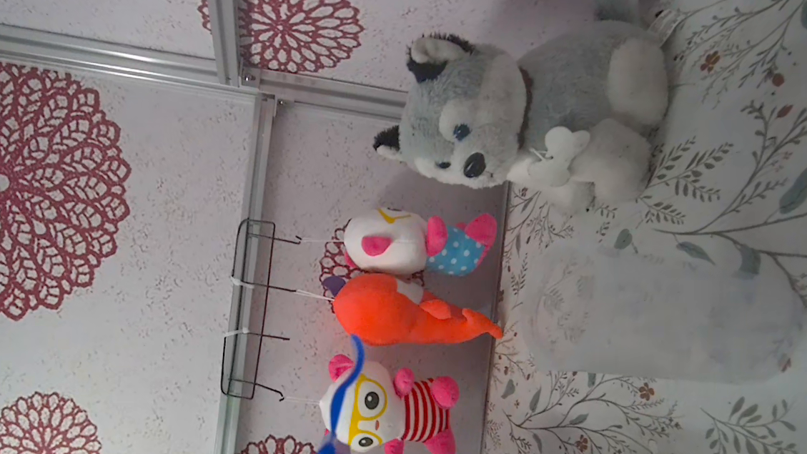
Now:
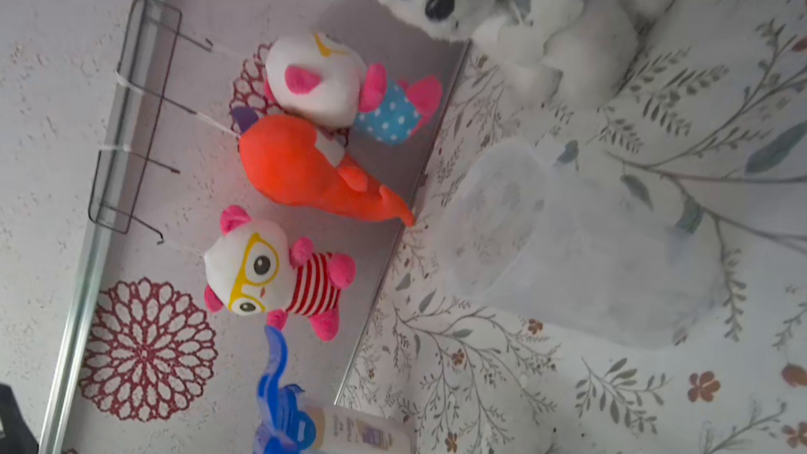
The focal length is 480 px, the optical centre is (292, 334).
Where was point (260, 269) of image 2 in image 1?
[371, 404]
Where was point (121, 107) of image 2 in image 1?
[237, 301]
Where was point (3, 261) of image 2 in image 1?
[157, 443]
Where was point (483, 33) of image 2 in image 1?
[515, 174]
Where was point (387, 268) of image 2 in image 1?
[488, 381]
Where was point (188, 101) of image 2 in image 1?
[287, 283]
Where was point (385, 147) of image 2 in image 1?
[458, 278]
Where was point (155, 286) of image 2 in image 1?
[279, 441]
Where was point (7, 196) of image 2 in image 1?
[158, 389]
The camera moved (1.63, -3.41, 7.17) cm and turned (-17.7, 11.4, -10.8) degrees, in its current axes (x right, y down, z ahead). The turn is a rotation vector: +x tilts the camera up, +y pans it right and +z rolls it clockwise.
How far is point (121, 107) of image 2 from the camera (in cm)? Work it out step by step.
Match in image 1: (237, 301)
Lens distortion: small, but non-square pixels can throw off triangulation
Estimated depth ≈ 56.4 cm
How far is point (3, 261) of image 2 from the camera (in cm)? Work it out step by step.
Match in image 1: (157, 443)
Lens distortion: small
Corrected for the turn = (157, 443) rotated by (17.7, -11.4, 10.8) degrees = (44, 257)
Parallax in x = 44 − 3 = 41 px
Pixels from centre = 44 − 292 = -248 px
Depth = (focal length × move right − pixels from centre × move ahead) ÷ parallax = (480 × 1.63 − (-248) × 7.17) ÷ 41 = (782.4 − (-1778.16)) ÷ 41 = 2560.56 ÷ 41 = 62.5 cm
